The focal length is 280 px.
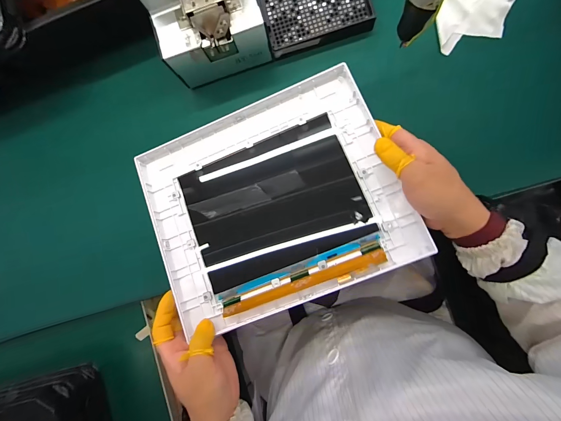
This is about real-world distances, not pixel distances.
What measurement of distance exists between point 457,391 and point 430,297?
329 millimetres

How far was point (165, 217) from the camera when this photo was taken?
1.221 feet

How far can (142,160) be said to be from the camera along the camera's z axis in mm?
380

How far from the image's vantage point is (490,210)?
0.28 m

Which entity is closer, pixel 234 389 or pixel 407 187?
pixel 407 187

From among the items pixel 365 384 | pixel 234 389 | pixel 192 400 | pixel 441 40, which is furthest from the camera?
pixel 441 40

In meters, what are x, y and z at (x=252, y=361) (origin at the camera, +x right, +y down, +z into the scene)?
(-0.055, 0.301, 0.552)

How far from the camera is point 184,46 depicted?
31.3 centimetres

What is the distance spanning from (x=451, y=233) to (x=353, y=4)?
31.5 centimetres

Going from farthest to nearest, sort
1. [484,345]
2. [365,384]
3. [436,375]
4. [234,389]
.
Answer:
[484,345] > [234,389] > [365,384] > [436,375]

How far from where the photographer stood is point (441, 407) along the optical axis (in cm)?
21.2

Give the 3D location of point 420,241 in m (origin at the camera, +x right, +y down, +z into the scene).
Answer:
(0.159, 0.036, 0.316)

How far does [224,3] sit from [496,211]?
352 millimetres

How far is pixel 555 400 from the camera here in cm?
19.0

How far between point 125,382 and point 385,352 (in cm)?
41.1

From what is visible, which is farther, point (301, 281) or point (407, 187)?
point (301, 281)

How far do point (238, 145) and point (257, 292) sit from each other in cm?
19.0

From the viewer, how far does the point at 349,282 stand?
311 millimetres

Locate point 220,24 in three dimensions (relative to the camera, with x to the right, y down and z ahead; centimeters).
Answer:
(-6.5, -20.3, 30.3)

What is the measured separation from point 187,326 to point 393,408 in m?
0.24

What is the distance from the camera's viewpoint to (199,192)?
1195mm

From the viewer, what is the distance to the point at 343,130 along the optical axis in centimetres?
34.8
